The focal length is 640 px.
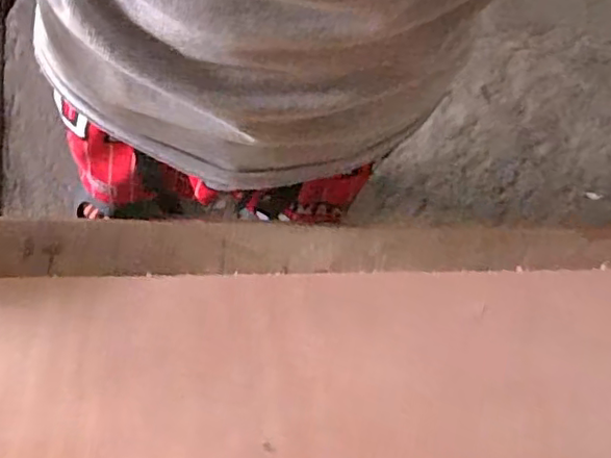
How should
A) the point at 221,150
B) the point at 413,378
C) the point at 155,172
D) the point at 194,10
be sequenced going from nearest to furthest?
1. the point at 194,10
2. the point at 221,150
3. the point at 413,378
4. the point at 155,172

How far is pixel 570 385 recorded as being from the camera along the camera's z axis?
1.662 feet

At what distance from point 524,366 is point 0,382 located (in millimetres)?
376

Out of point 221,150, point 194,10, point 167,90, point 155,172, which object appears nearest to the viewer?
point 194,10

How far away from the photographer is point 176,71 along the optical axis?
0.339m

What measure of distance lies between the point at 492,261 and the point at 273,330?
174 mm

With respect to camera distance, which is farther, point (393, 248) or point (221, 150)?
point (393, 248)

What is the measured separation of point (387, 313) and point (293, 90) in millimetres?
198

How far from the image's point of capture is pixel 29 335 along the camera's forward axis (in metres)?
0.436

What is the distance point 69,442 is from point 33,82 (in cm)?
100.7

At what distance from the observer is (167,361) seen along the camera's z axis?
451 mm

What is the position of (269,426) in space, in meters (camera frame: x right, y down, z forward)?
(-0.027, 0.137, 0.455)

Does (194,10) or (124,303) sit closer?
(194,10)

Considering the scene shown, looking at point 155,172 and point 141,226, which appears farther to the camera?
point 155,172

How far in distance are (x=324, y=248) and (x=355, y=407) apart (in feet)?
0.374

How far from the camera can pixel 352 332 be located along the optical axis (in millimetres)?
480

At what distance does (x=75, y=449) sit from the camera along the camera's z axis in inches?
17.02

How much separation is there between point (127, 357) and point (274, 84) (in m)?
0.224

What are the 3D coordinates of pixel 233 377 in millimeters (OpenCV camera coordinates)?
(-53, 105, 458)

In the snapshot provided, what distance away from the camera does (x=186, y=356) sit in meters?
0.454

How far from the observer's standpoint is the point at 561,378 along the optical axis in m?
0.506

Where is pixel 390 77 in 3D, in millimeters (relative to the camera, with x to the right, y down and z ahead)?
(48, -88, 379)

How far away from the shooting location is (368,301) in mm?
484
